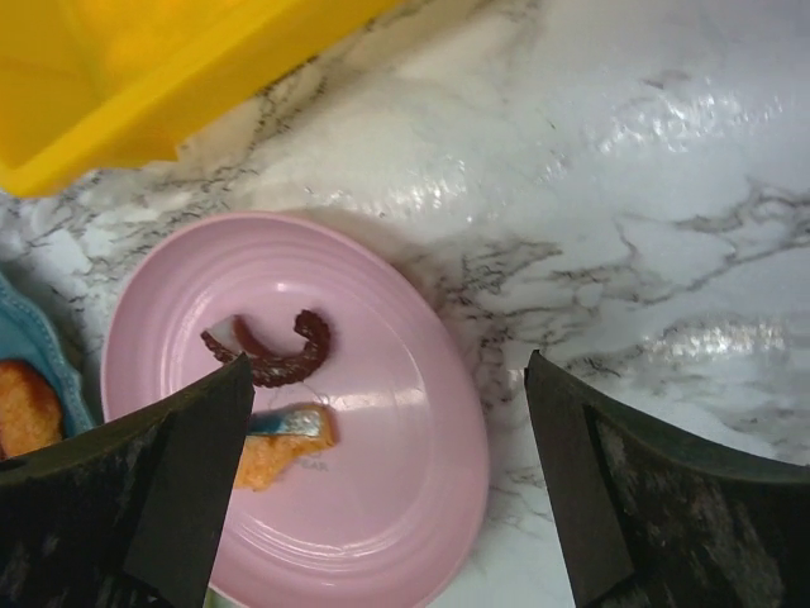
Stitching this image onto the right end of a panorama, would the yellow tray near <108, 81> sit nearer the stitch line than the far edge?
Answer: yes
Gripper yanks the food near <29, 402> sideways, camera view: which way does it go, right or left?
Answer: right
